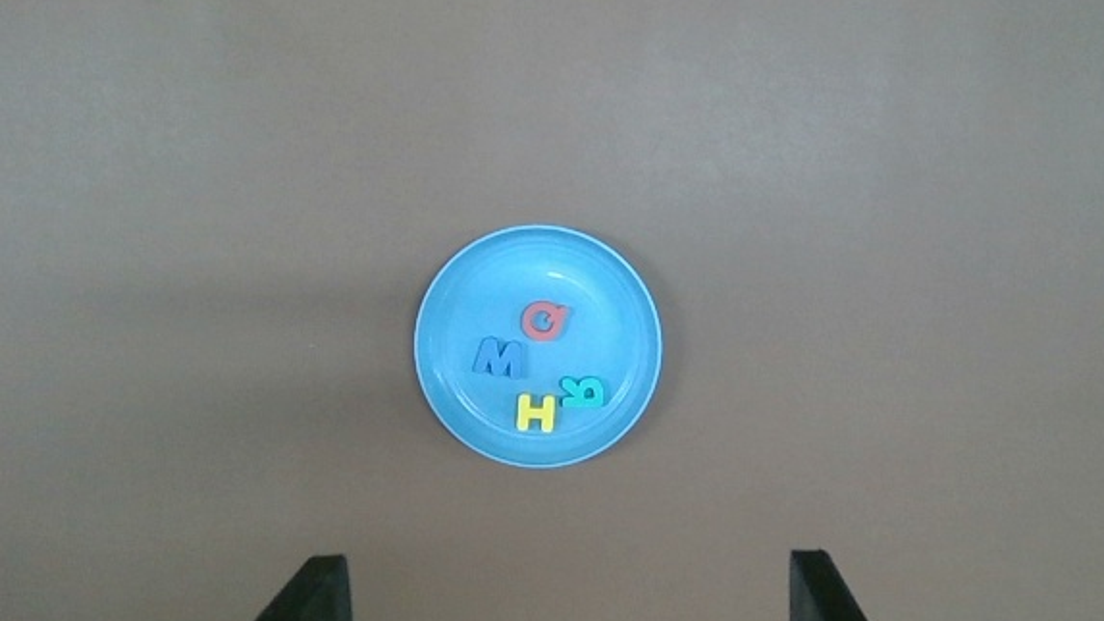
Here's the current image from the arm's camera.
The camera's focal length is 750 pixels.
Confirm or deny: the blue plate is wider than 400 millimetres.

no

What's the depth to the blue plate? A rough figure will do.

609 millimetres

